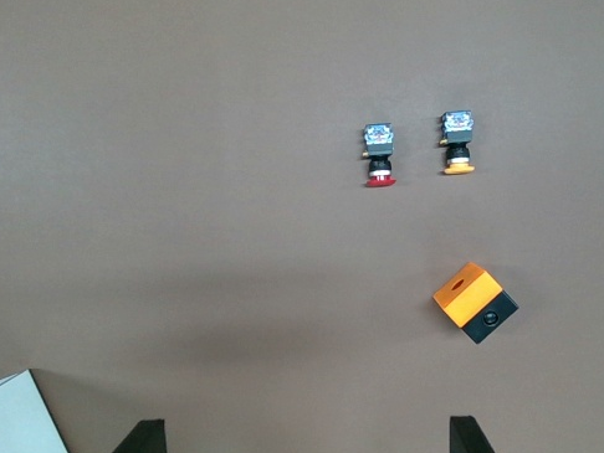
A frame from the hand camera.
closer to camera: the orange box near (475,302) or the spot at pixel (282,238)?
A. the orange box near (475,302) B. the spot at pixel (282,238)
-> A
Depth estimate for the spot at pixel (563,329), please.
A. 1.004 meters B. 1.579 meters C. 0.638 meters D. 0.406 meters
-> C
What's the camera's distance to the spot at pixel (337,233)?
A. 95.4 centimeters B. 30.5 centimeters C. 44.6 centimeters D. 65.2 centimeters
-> D
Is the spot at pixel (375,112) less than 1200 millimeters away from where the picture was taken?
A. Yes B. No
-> A
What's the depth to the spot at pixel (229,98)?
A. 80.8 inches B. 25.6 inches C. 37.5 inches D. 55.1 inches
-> B
